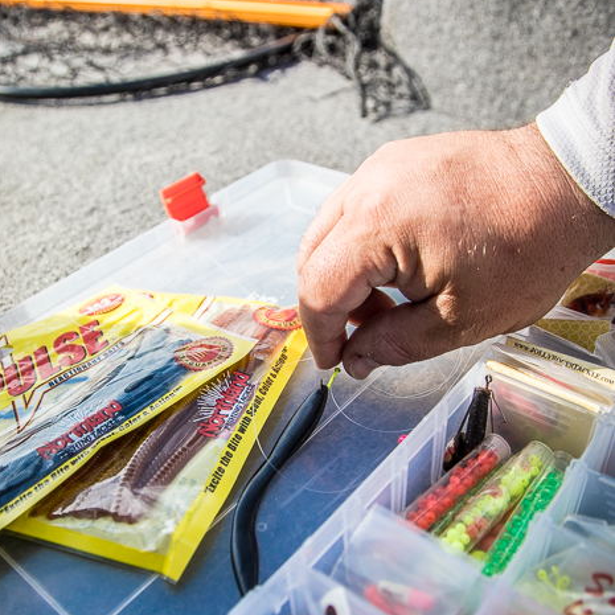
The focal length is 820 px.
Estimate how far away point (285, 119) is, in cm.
71.2
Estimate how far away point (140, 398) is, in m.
0.442
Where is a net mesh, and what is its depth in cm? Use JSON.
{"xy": [177, 39], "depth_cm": 83.8}
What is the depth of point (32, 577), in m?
0.394
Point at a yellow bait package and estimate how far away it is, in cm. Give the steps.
Position in the image: (177, 452)
Endpoints: (90, 553), (296, 310)
Size in the image = sqrt((296 - 90)^2 + (553 - 310)^2) = 319 px
Actual size: about 16.3 cm
Depth = focal length * actual size / size in the image = 820 * 16.3 / 319 = 41.9 cm
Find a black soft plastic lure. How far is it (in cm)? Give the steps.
Position in the image: (262, 482)
Endpoints: (236, 582), (336, 370)
Size in the image = sqrt((336 - 236)^2 + (582 - 370)^2) = 234 px
Actual size: about 11.8 cm
Depth = focal length * actual size / size in the image = 820 * 11.8 / 234 = 41.4 cm
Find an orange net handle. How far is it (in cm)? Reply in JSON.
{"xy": [163, 4], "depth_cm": 86.2}
